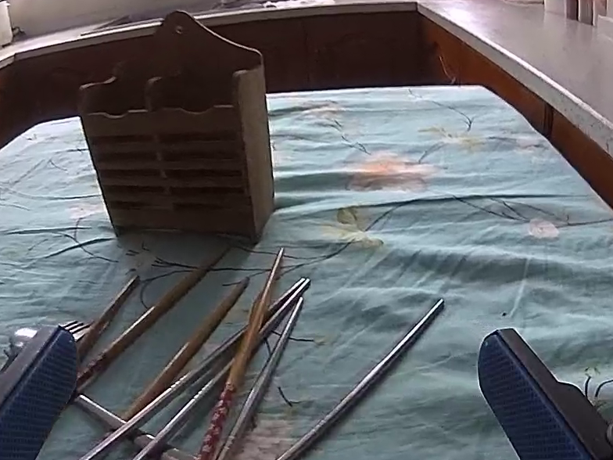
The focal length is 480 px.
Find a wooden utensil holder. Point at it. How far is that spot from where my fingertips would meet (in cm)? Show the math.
Where the fingertips would meet: at (278, 321), depth ≈ 12.9 cm
Wooden utensil holder: at (184, 147), depth ≈ 34.1 cm
Ahead = object depth - fingertip depth = 34.1 - 12.9 = 21.2 cm
Right of the fingertips ≈ -6.6 cm
Down from the fingertips ≈ -6.6 cm
Distance = √(ahead² + right² + down²) = √(21.2² + (-6.6)² + (-6.6)²) = 23.2 cm
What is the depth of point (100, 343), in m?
0.279
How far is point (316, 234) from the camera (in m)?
0.362
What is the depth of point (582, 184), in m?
0.376
